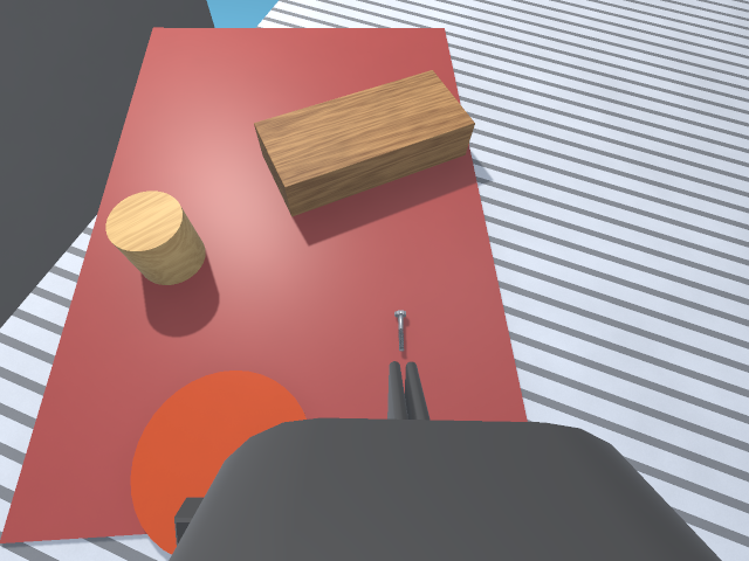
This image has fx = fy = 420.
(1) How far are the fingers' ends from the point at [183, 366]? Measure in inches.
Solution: 6.3
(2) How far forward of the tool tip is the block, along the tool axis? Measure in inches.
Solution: 6.8
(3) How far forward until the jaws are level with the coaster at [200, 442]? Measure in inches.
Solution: 3.0
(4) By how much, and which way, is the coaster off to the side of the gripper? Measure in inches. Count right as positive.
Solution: -3.9
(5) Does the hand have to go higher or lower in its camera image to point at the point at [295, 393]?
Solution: down
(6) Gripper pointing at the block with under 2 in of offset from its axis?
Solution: No
